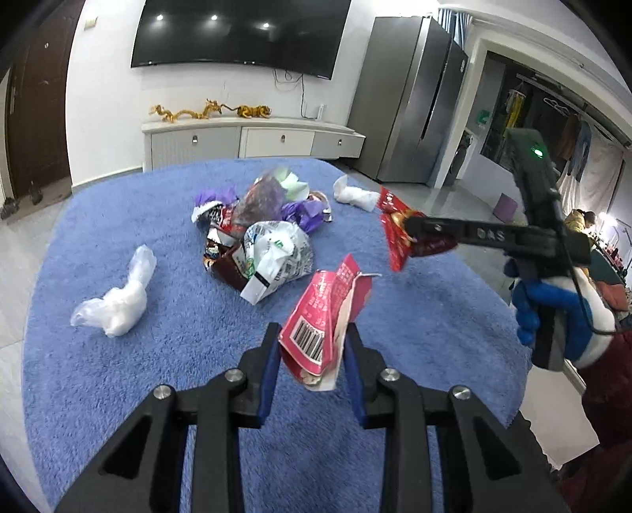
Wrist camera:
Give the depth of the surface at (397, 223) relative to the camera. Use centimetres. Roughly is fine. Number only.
21
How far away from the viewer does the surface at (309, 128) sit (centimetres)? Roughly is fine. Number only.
163
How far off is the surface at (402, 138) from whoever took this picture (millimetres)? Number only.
1805
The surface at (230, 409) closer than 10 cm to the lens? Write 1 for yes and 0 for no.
1
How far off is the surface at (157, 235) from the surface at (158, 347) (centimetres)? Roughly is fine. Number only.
15
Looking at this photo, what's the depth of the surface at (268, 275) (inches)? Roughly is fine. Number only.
8
